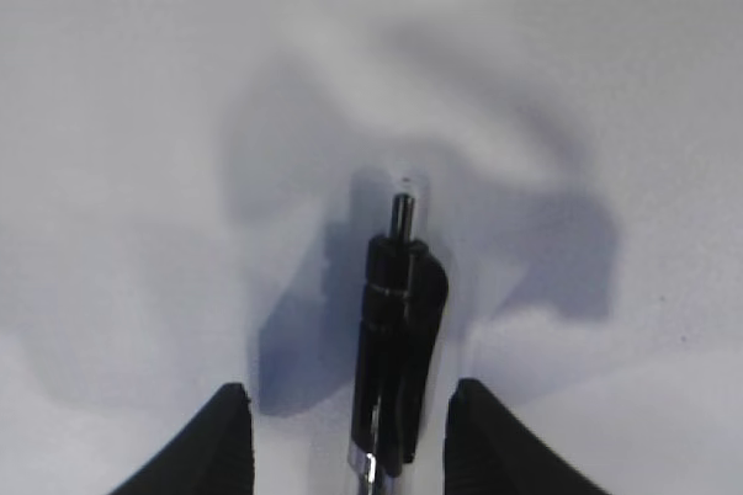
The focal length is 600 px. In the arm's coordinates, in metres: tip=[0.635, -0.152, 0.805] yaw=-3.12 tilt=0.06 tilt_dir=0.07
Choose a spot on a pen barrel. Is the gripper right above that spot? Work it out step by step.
Pen barrel: at (388, 393)
Where the gripper would land: (345, 394)
Gap right in the picture ≈ 0.009 m
Gap up in the picture ≈ 0.003 m
Picture right, in the arm's axes = (cos(yaw), sin(yaw)) = (cos(-3.12), sin(-3.12)) = (-1.000, -0.022)
Picture up, in the arm's axes = (-sin(yaw), cos(yaw)) = (0.022, -1.000)
Move = gap right × picture right + gap up × picture up = 0.009 × (-1.000, -0.022) + 0.003 × (0.022, -1.000) = (-0.009, -0.003) m
Target = tip + move = (0.635, -0.152) + (-0.009, -0.003) = (0.626, -0.155) m
Distance to move = √((-0.009)² + (-0.003)²) = 0.009 m
Lined up (within 0.02 m)? 0.009 < 0.02, so yes
